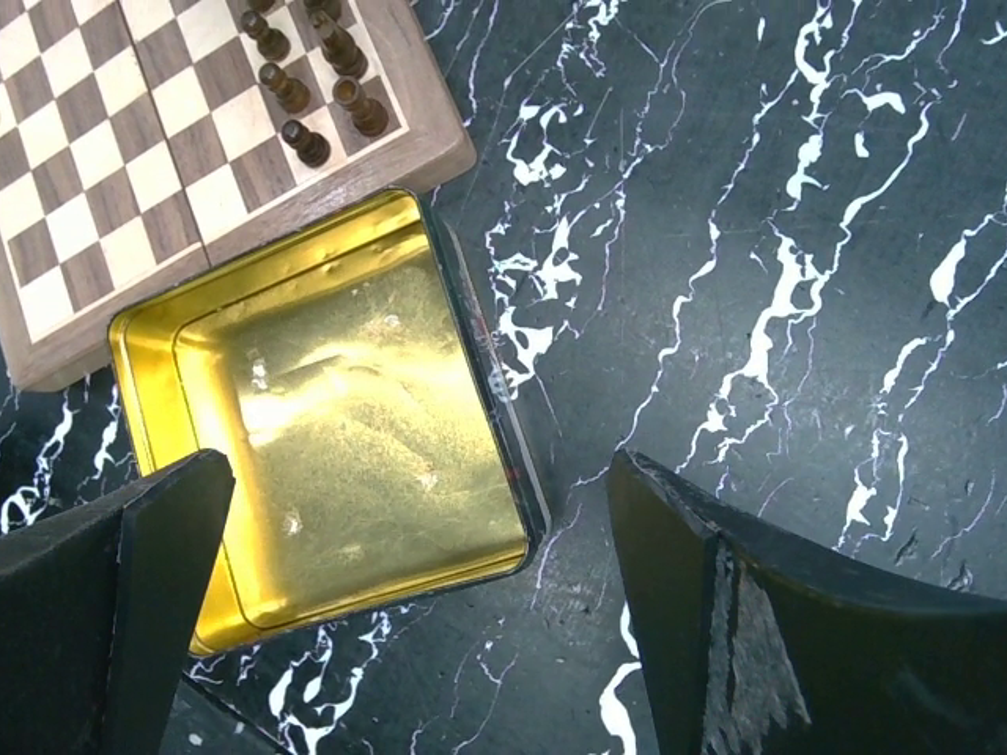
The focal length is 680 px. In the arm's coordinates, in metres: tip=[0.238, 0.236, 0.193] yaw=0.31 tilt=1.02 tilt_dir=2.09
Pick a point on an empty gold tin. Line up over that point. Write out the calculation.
Empty gold tin: pixel (350, 395)
Where the gripper would land: (549, 461)
Error right in the image: about -0.100 m
Error up in the image: about 0.034 m
Image right, in the arm's axes = (cos(yaw), sin(yaw)) = (cos(0.31), sin(0.31)) = (0.952, 0.305)
Image up, in the arm's axes = (-sin(yaw), cos(yaw)) = (-0.305, 0.952)
Move = error right * image right + error up * image up = -0.100 * (0.952, 0.305) + 0.034 * (-0.305, 0.952) = (-0.106, 0.002) m
Goal = tip + move = (0.238, 0.236) + (-0.106, 0.002) = (0.132, 0.238) m
Distance to move = sqrt((-0.106)^2 + 0.002^2) = 0.106 m
Lined up before the move (within 0.02 m)? 0.106 >= 0.02, so no
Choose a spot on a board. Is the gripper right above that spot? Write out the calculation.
Board: pixel (143, 142)
Where the gripper would land: (549, 461)
Error right in the image: about -0.208 m
Error up in the image: about 0.171 m
Image right, in the arm's axes = (cos(yaw), sin(yaw)) = (cos(0.31), sin(0.31)) = (0.952, 0.305)
Image up, in the arm's axes = (-sin(yaw), cos(yaw)) = (-0.305, 0.952)
Move = error right * image right + error up * image up = -0.208 * (0.952, 0.305) + 0.171 * (-0.305, 0.952) = (-0.250, 0.099) m
Goal = tip + move = (0.238, 0.236) + (-0.250, 0.099) = (-0.012, 0.335) m
Distance to move = sqrt((-0.250)^2 + 0.099^2) = 0.269 m
Lined up (within 0.02 m)? 0.269 >= 0.02, so no
